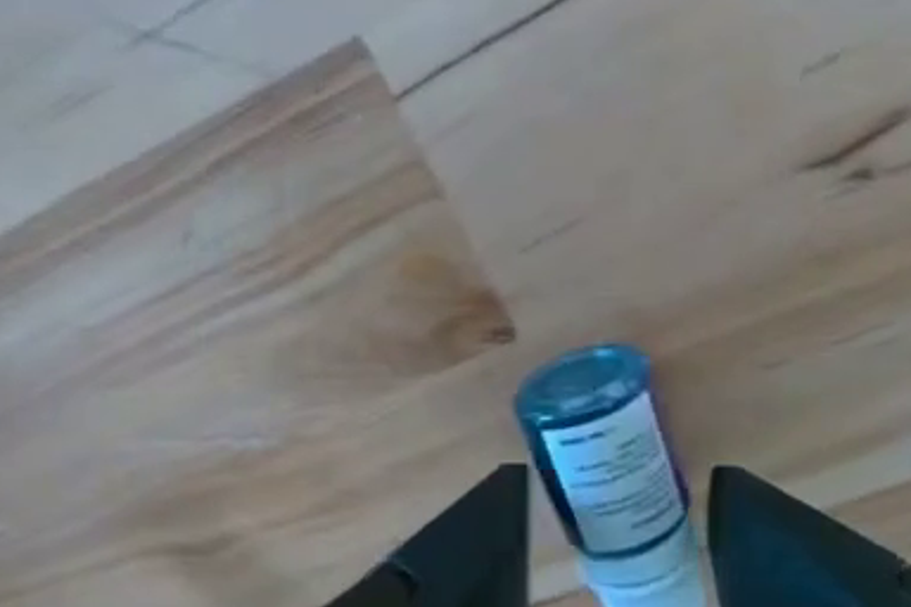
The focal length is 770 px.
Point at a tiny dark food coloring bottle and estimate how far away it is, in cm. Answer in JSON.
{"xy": [610, 473], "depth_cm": 10.4}
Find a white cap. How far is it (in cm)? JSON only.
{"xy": [646, 586], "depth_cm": 11.0}
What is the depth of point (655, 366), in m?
0.12
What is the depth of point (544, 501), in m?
0.13
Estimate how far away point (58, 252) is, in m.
0.11
